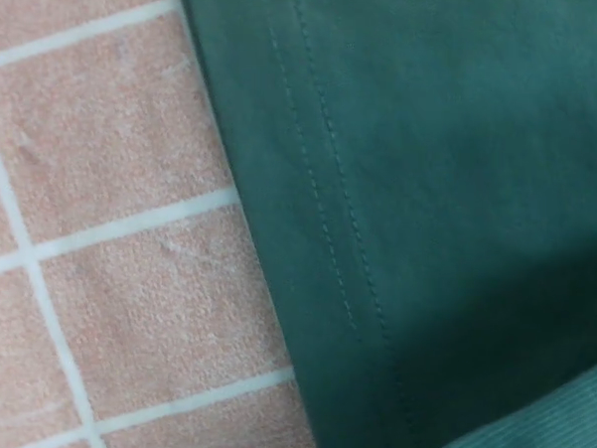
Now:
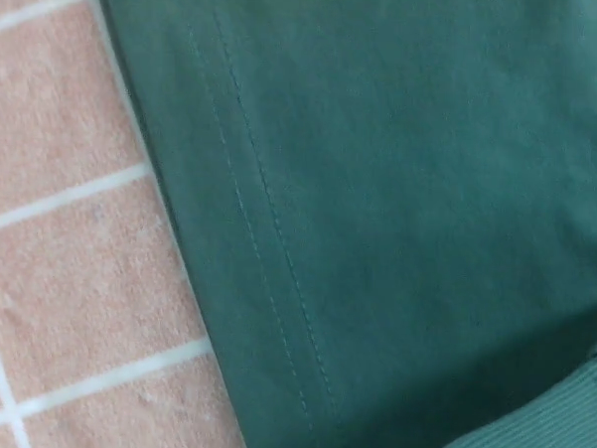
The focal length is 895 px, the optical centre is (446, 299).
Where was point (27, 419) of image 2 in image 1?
[43, 262]
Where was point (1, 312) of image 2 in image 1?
[17, 150]
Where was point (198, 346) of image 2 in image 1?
[224, 195]
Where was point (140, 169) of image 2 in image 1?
[168, 3]
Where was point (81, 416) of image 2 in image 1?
[101, 262]
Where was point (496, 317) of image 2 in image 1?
[542, 181]
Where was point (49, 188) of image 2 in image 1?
[68, 15]
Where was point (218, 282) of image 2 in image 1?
[247, 128]
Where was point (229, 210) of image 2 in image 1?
[262, 49]
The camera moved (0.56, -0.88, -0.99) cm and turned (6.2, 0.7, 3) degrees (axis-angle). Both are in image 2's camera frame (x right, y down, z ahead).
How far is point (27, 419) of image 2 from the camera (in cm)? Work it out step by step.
Match in image 1: (43, 262)
Lens distortion: small
Without the rotation = (43, 262) rotated by (-6.2, -0.7, -3) degrees = (30, 381)
Shift in y = 381 - 419 = -38 px
Pixels from centre = 381 - 299 = 82 px
Depth = (focal length * move down - pixels from centre * move ahead) / shift = (895 * (-0.88) - 82 * (-0.99)) / (-38) = (-787.6 - (-81.18)) / (-38) = -706.42 / (-38) = 18.6 cm
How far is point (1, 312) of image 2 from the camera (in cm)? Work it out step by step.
Match in image 1: (17, 150)
Lens distortion: small
Without the rotation = (17, 150) rotated by (-6.2, -0.7, -3) degrees = (3, 270)
Shift in y = 270 - 312 = -42 px
Pixels from centre = 270 - 299 = -29 px
Depth = (focal length * move down - pixels from centre * move ahead) / shift = (895 * (-0.88) - (-29) * (-0.99)) / (-42) = (-787.6 - 28.71) / (-42) = -816.31 / (-42) = 19.4 cm
